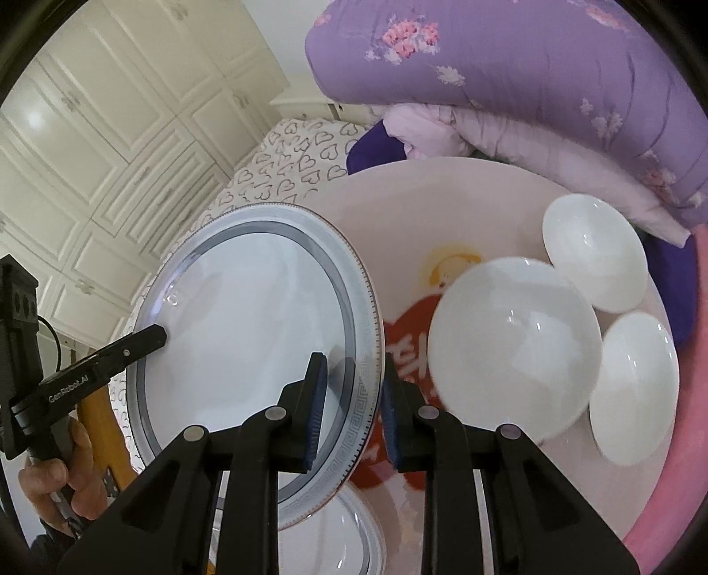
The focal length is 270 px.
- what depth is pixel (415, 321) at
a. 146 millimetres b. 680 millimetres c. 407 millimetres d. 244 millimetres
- d
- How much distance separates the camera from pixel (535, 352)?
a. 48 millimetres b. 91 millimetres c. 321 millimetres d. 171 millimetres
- d
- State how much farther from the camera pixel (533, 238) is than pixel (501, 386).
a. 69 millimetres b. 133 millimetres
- a
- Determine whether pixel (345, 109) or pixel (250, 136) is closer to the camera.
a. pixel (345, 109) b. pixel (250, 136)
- a
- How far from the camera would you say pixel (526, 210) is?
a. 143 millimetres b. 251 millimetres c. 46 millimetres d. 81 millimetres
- b
